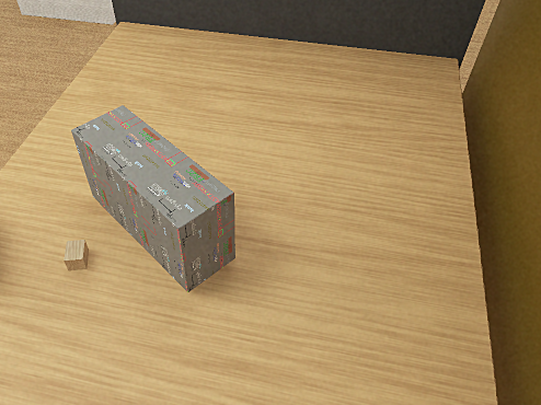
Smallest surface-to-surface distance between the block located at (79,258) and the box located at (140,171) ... 6.1 cm
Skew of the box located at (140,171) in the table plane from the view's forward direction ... 48 deg
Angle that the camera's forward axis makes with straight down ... 43 deg
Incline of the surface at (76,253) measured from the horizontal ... 1 deg
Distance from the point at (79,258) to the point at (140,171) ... 15.7 cm
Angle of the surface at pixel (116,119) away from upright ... 90 deg
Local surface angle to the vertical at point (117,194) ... 0 deg
